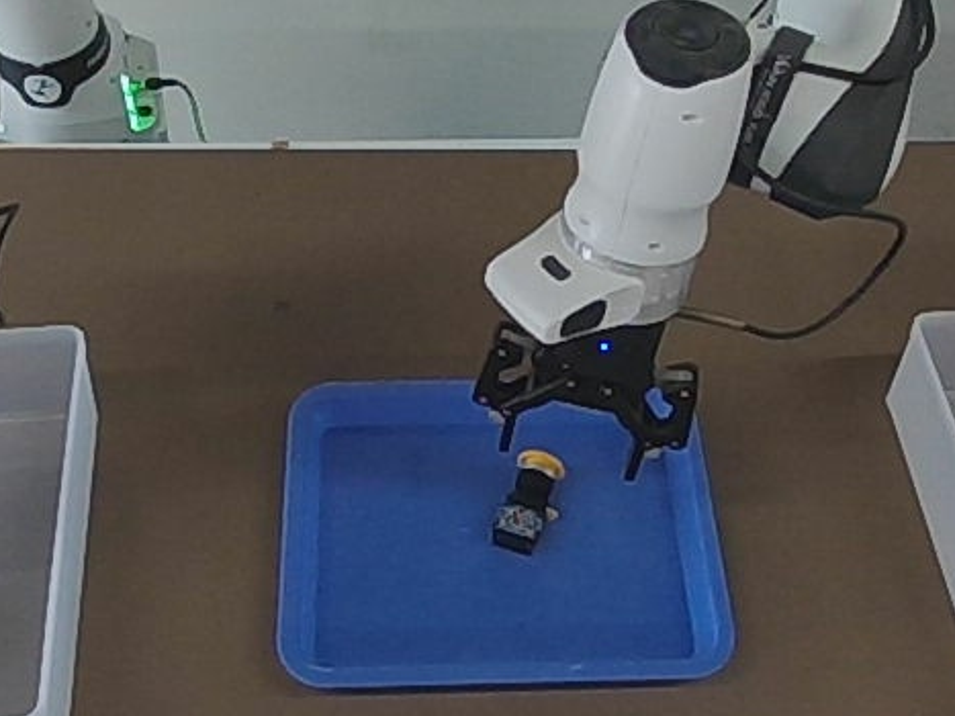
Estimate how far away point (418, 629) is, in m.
0.941
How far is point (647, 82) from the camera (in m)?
0.666
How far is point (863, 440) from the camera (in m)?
1.049
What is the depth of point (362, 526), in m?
0.991
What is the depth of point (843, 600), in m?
0.966
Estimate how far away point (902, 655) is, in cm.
93.9
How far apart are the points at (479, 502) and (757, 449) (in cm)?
24.0
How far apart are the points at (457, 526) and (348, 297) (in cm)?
25.6
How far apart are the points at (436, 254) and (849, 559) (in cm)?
45.4
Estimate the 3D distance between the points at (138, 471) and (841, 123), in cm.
60.2
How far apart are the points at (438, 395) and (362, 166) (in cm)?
30.4
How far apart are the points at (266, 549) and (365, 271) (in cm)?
29.7
